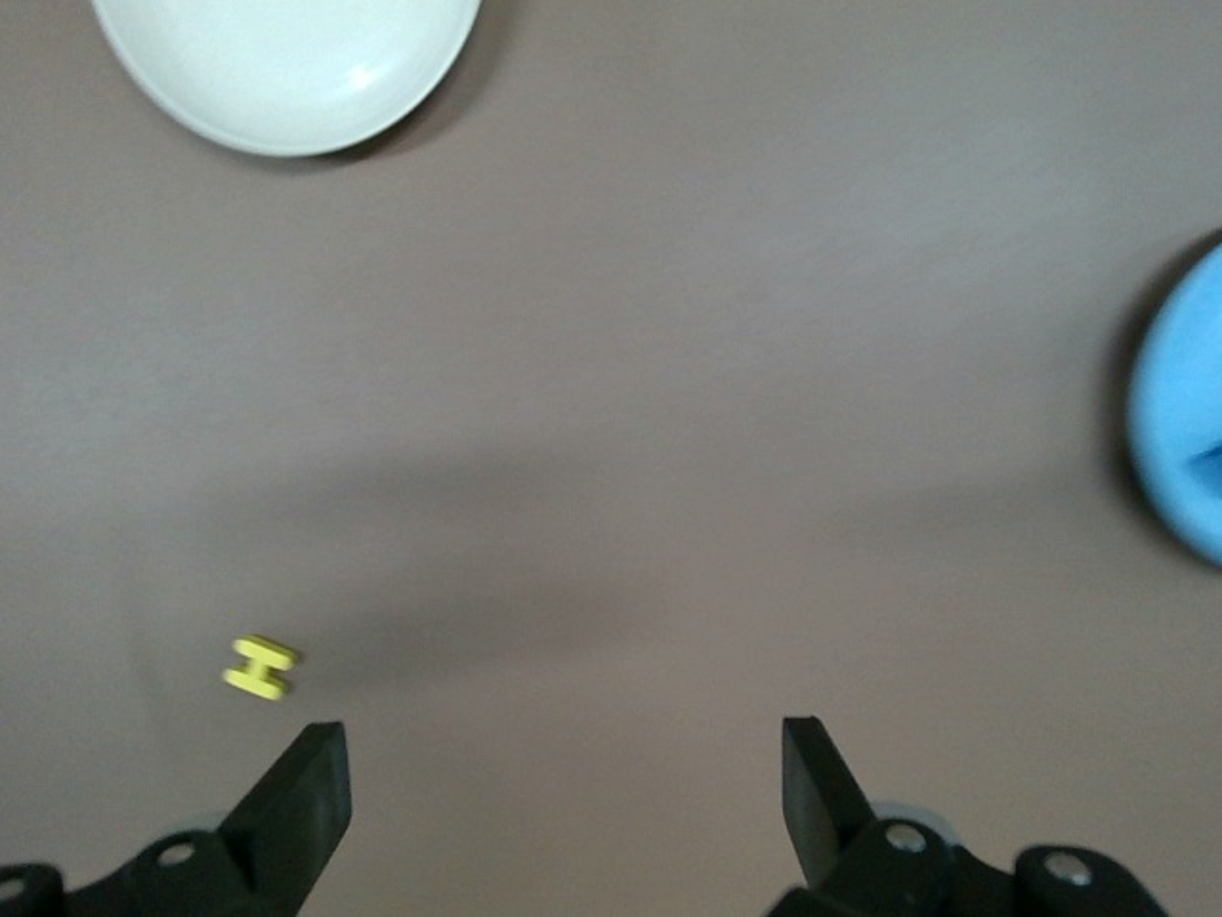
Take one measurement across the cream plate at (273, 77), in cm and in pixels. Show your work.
Real size ≈ 15.7 cm
Edges: (132, 78), (442, 78)
Apparent size = 442 - 132 = 310 px
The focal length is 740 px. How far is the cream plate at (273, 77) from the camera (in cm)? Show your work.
Depth = focal length × real size / apparent size = 740 × 15.7 / 310 = 37.5 cm
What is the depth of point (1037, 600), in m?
0.413
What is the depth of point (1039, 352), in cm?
39.2
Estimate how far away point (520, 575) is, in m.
0.422
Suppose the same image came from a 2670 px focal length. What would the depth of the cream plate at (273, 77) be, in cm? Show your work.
Depth = focal length × real size / apparent size = 2670 × 15.7 / 310 = 135.2 cm
